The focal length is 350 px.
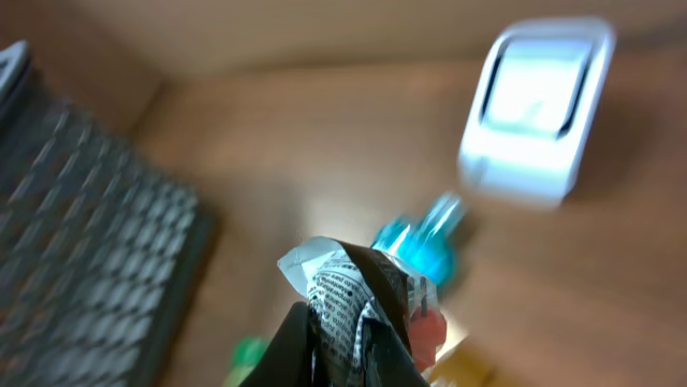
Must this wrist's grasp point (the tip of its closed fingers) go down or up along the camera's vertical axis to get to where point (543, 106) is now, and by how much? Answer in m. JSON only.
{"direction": "up", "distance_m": 0.103}

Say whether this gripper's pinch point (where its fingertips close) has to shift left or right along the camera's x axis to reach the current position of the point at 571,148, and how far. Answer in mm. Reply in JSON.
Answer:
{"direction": "right", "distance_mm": 176}

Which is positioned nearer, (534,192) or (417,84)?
(534,192)

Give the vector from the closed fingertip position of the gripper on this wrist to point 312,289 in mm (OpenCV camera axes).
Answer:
(-7, -11, -8)

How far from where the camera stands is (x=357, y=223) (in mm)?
396

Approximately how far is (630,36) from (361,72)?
301 mm

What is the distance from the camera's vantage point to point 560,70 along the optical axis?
0.897 ft

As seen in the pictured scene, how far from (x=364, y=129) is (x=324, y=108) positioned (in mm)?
85

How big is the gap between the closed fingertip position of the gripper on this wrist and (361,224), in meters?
0.300

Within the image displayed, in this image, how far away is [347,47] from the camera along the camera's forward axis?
1.614ft

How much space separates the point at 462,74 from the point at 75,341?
0.508 metres

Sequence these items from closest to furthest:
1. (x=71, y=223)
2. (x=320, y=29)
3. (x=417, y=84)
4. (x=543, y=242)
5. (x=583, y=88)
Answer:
(x=583, y=88) → (x=543, y=242) → (x=71, y=223) → (x=417, y=84) → (x=320, y=29)

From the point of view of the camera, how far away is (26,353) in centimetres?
31.0

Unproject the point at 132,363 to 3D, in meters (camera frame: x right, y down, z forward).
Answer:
(-0.241, 0.199, 0.400)

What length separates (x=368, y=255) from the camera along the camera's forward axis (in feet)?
0.323

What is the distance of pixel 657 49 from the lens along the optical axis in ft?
1.059

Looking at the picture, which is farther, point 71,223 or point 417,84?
point 417,84

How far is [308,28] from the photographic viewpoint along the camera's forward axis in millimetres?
487

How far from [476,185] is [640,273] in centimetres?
14.4

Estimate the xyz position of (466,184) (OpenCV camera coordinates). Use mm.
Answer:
(129, -8, 355)

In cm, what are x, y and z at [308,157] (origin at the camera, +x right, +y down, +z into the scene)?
(-4.3, -4.7, 47.5)

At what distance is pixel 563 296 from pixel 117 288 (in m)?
0.437

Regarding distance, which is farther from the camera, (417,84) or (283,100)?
(283,100)

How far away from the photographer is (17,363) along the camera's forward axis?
30.5cm

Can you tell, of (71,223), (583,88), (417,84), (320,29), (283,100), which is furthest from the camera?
(283,100)

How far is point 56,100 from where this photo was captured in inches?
12.61

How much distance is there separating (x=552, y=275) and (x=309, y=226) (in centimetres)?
25.6
